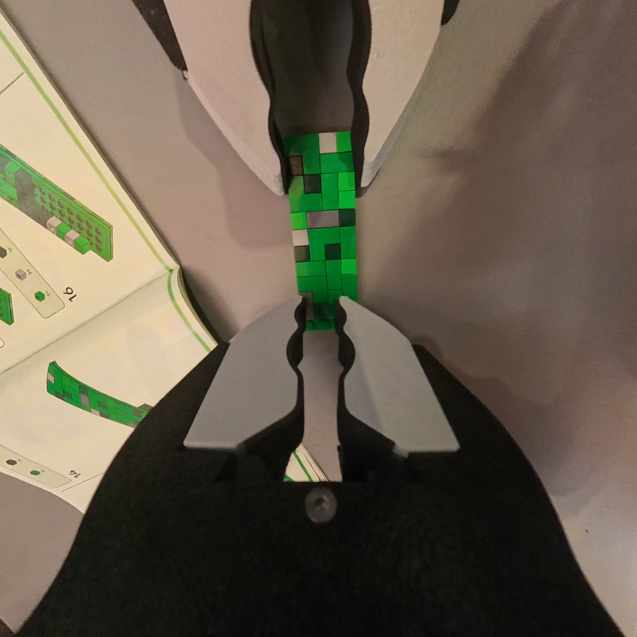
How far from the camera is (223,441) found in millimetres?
64

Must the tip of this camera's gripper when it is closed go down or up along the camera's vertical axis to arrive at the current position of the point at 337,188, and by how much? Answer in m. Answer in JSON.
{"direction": "up", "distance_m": 0.054}

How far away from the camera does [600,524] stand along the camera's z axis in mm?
201

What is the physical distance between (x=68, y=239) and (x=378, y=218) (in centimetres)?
16.5

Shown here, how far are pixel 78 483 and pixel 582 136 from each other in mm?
365

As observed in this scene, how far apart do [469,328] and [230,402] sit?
142mm

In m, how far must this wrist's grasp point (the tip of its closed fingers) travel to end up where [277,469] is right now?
0.10

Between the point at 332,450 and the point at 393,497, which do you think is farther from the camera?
the point at 332,450

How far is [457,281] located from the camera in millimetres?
149

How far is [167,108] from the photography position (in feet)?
0.41

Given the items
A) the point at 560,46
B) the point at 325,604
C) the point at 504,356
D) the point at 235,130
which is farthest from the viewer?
the point at 504,356

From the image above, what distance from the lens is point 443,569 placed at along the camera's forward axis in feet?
0.14

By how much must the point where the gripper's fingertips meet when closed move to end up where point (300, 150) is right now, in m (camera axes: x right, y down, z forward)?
(-0.009, -0.068, -0.021)

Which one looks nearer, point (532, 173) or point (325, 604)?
point (325, 604)

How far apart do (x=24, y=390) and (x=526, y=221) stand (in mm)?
291

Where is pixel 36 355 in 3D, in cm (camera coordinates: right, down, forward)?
(-16.8, 2.2, 15.9)

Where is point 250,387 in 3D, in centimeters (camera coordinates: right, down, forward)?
(-2.0, 2.0, 7.8)

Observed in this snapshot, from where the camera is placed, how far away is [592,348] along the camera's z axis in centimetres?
16.0

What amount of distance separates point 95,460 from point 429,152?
0.905 ft

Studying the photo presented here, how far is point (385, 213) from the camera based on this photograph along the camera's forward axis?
0.456 ft

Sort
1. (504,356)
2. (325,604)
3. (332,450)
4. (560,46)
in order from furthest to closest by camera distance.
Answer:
(332,450)
(504,356)
(560,46)
(325,604)

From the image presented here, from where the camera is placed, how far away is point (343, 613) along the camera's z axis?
0.125ft

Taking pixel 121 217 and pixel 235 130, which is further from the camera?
pixel 121 217

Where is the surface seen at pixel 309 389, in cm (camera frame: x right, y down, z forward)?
(-0.6, 4.6, 17.2)

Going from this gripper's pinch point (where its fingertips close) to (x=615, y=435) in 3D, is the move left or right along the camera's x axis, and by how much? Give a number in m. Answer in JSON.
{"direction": "right", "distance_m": 0.197}

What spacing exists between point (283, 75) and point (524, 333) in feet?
0.61

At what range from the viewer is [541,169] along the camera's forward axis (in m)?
0.13
